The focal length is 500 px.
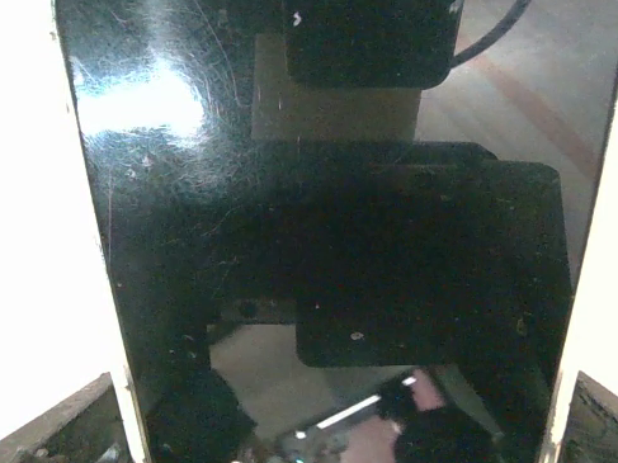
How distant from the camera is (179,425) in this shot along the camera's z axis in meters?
0.085

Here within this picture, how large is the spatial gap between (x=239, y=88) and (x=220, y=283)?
29 millimetres

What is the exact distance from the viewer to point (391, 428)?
0.084 m

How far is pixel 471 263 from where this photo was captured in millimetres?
76

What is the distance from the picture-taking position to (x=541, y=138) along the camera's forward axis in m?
0.069

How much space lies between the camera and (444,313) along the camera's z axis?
0.078 m

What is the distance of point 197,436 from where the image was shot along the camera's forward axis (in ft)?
0.281

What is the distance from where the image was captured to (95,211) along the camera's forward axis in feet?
0.238

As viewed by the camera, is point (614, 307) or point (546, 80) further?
point (614, 307)

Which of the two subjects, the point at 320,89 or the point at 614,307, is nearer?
the point at 320,89

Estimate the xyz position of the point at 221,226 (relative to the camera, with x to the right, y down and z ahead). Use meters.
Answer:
(-0.013, -0.001, 0.076)

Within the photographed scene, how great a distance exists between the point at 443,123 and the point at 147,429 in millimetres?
68

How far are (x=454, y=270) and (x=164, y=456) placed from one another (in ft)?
0.191

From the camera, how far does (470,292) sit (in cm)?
7.7

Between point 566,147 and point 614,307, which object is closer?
point 566,147

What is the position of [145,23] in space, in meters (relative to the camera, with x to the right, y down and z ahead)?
(-0.021, -0.027, 0.066)

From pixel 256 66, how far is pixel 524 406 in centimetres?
6.9

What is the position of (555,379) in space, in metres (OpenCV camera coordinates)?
(0.041, 0.024, 0.080)

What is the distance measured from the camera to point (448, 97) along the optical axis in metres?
0.067
